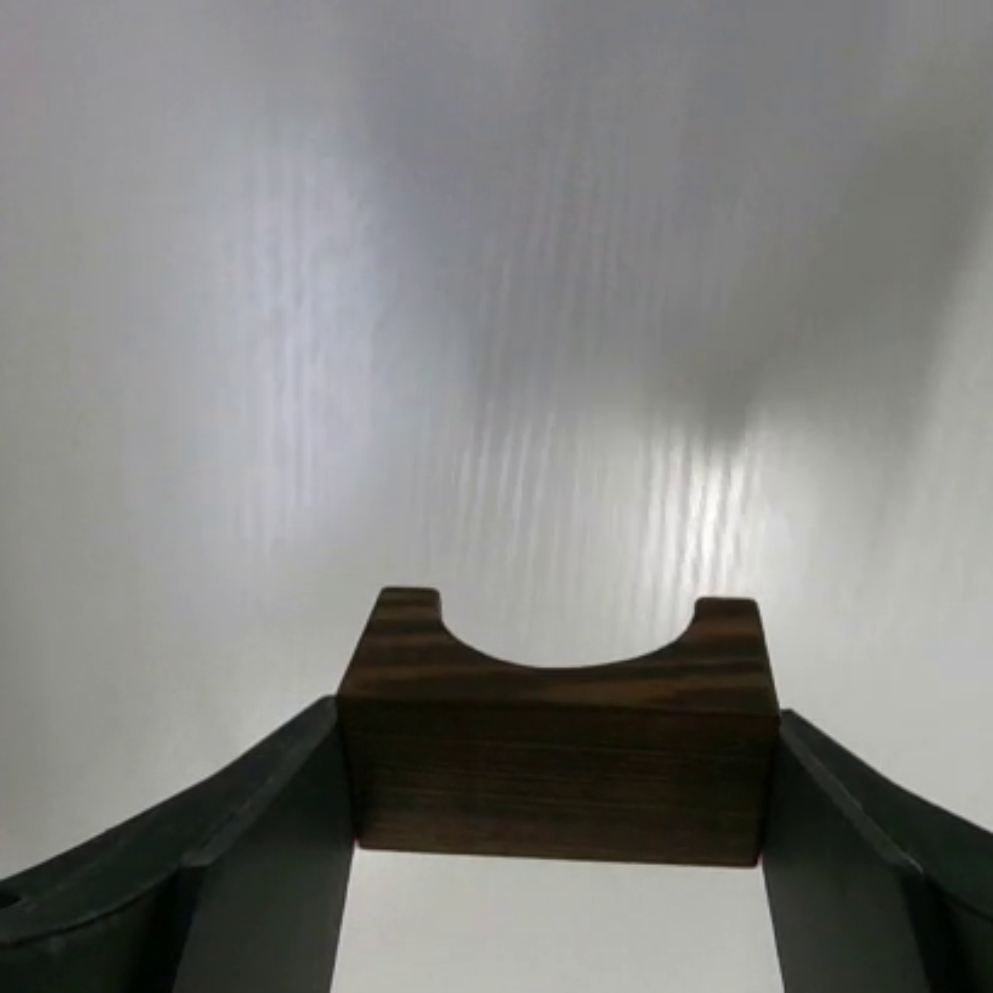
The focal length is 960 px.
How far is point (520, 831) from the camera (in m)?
0.135
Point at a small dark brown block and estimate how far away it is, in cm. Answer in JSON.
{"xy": [479, 753], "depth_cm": 12.8}
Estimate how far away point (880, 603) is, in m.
0.224
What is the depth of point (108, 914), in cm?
7.0
